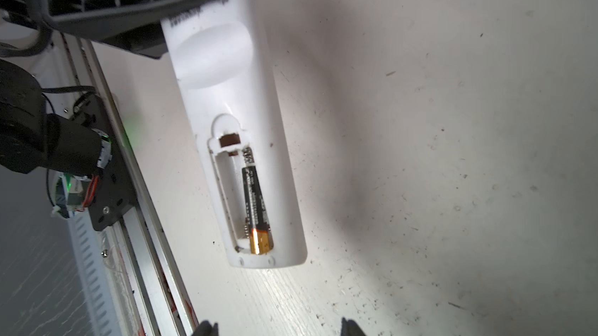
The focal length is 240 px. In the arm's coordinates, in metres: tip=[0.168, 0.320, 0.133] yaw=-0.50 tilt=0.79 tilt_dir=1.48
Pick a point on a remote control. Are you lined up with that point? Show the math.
Remote control: at (281, 192)
Spot straight below the gripper: (327, 291)
Offset right in the picture ~ -0.001 m
Offset up in the picture ~ 0.056 m
Picture right, in the arm's axes = (cos(yaw), sin(yaw)) = (cos(-0.50), sin(-0.50)) = (0.878, -0.479)
Picture up, in the arm's axes = (-sin(yaw), cos(yaw)) = (0.479, 0.878)
Move = offset right * picture right + offset up * picture up = -0.001 * (0.878, -0.479) + 0.056 * (0.479, 0.878) = (0.026, 0.050) m
Target = tip + move = (0.168, 0.320) + (0.026, 0.050) = (0.194, 0.370) m
Length of the move = sqrt(0.026**2 + 0.050**2) = 0.056 m
Lined up (within 0.02 m)? 0.056 >= 0.02, so no
